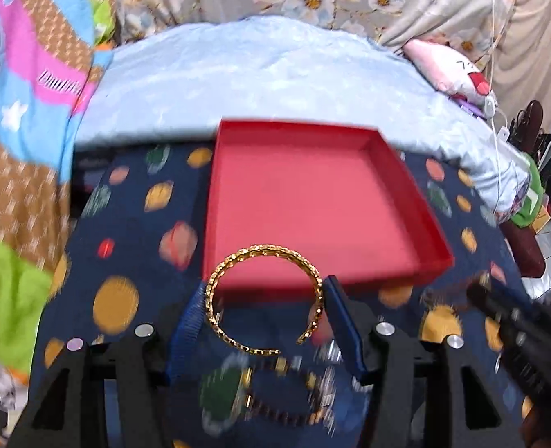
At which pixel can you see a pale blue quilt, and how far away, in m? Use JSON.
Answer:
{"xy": [263, 72], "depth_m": 0.485}

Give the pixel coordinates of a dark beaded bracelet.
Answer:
[284,411]

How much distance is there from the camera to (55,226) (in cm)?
24.4

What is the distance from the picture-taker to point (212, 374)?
7.00 inches

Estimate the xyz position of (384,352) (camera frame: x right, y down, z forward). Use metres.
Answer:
(0.034, 0.040, 0.065)

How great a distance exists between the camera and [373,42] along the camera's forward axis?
0.853 metres

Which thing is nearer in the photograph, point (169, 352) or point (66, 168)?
point (169, 352)

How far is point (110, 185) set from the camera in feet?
0.965

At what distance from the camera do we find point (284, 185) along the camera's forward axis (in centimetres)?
31.9

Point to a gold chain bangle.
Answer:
[263,251]

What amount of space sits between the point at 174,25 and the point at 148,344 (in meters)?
1.171

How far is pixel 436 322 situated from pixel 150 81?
61.9 cm

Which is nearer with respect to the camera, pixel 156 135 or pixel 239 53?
pixel 156 135

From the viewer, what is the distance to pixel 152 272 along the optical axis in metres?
0.228

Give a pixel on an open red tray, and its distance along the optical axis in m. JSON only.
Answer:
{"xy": [433, 231], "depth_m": 0.246}

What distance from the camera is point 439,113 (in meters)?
0.537

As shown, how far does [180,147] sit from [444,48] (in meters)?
1.148

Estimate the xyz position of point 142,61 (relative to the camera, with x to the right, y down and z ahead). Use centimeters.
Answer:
(-35.3, -43.6, 50.2)

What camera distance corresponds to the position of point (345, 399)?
0.174 m

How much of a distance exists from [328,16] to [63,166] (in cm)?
110.2

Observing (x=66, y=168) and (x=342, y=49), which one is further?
(x=342, y=49)

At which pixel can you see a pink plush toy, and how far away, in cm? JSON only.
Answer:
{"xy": [455, 68], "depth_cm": 65.1}
